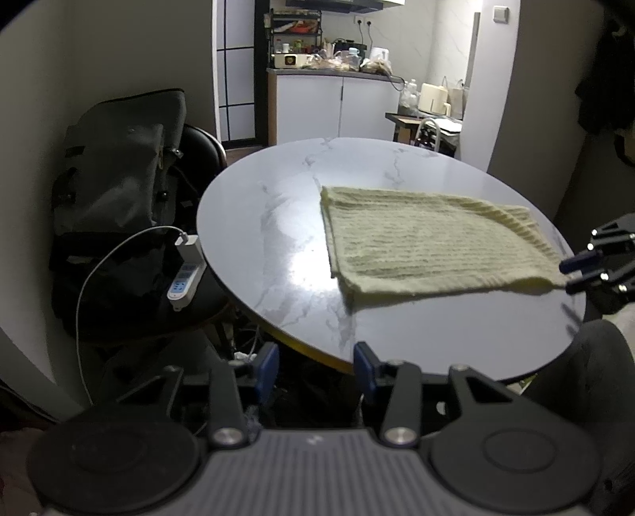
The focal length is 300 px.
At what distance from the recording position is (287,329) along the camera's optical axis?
0.707 feet

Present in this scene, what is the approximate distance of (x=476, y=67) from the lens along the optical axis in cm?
96.5

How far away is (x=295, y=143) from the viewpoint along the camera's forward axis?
54.3 cm

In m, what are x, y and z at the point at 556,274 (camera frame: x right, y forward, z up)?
(0.314, 0.282, 0.006)

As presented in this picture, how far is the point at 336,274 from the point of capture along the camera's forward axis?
0.858 feet

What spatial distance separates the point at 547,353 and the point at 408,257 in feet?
0.556

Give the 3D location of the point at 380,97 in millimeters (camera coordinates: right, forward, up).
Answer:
(519, 1925, 1412)

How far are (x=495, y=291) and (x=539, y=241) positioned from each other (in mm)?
156

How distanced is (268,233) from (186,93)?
70.2cm

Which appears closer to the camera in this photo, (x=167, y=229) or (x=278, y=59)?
(x=167, y=229)

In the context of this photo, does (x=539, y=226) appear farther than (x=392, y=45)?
No

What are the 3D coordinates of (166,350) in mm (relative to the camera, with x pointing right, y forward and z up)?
(-403, 708, -194)

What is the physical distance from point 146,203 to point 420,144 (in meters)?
1.359

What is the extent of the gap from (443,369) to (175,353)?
2.422ft

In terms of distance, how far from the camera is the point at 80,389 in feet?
1.837

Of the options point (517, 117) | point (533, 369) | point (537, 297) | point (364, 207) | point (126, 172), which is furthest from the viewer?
point (517, 117)

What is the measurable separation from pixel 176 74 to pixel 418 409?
3.074 ft

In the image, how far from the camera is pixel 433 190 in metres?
0.420

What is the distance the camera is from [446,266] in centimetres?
27.3

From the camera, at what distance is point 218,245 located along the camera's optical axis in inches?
11.26

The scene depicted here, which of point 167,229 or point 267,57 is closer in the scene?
point 167,229

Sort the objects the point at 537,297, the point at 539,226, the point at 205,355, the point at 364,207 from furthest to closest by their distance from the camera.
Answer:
the point at 205,355 > the point at 539,226 > the point at 364,207 > the point at 537,297

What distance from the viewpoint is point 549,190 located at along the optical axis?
131.9 centimetres
